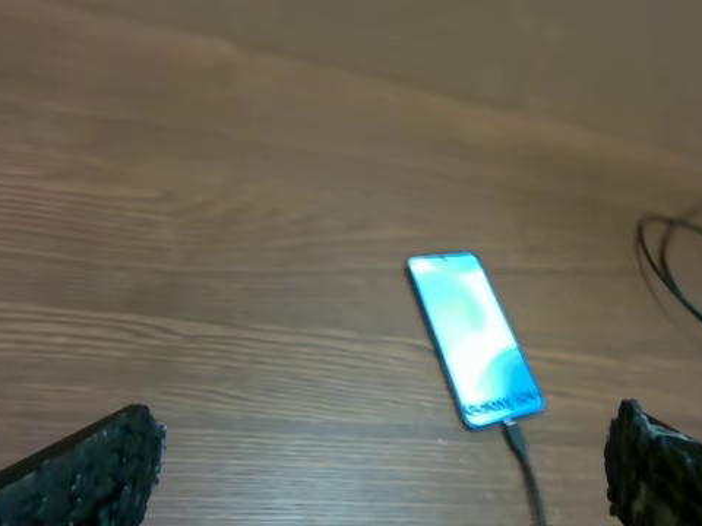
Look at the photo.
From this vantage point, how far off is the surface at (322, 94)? Around 561 millimetres
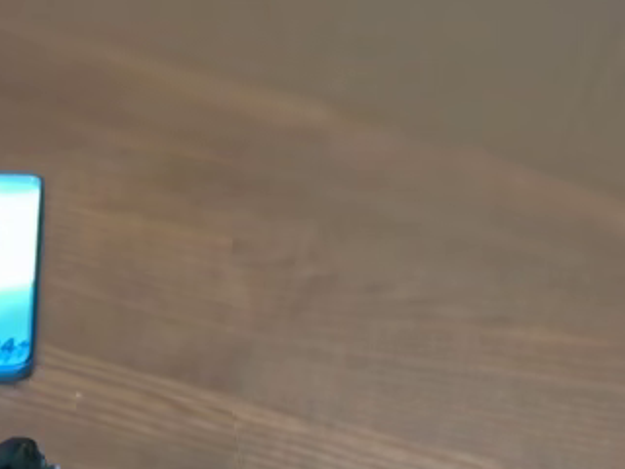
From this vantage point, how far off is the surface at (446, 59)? Around 582 millimetres
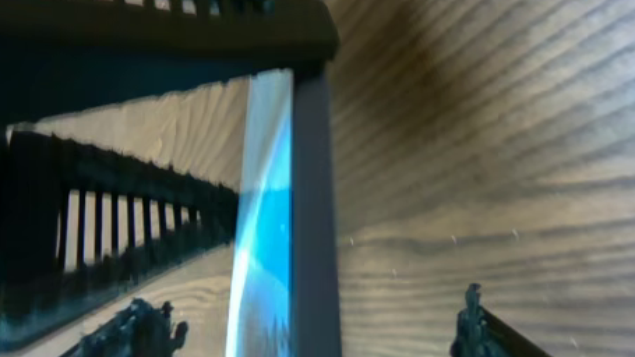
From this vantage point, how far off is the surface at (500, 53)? Around 147 millimetres
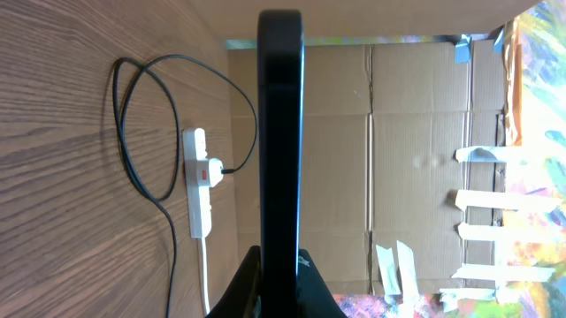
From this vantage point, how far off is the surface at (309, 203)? Around 937 millimetres
